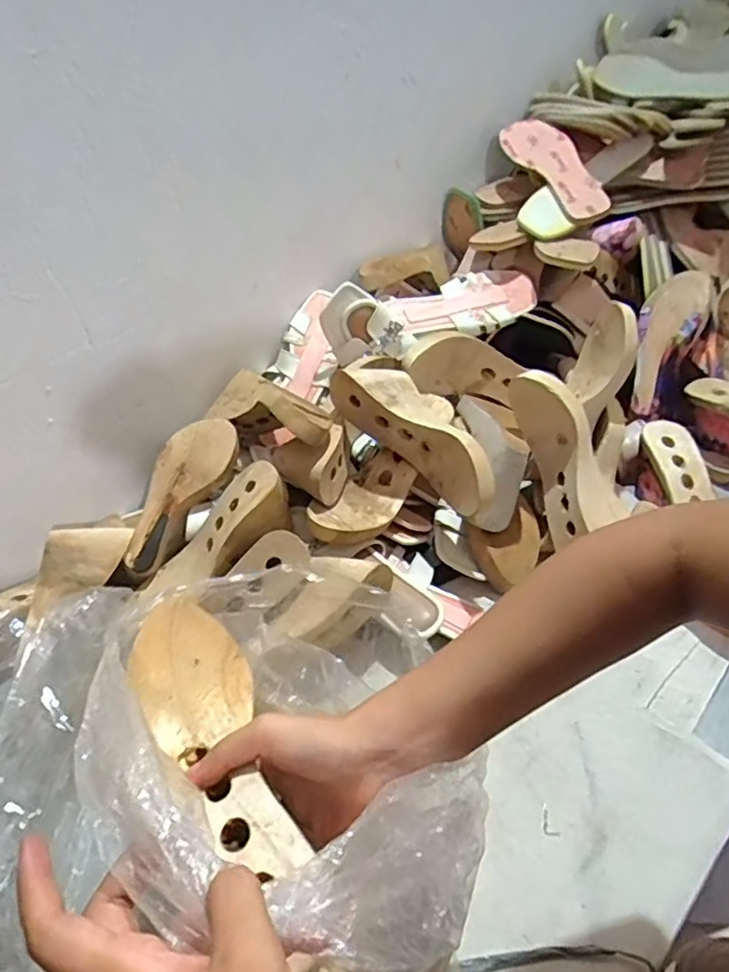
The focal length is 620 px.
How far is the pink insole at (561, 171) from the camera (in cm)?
89.9
